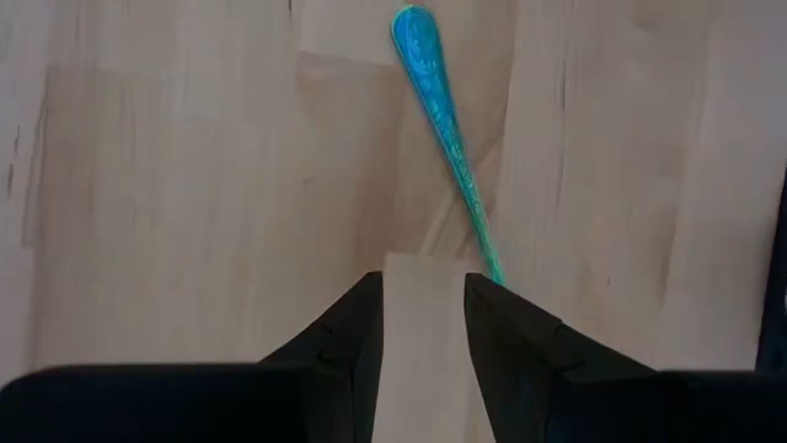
- fingertip-to-blue iridescent utensil at (413, 26) distance: 118 millimetres
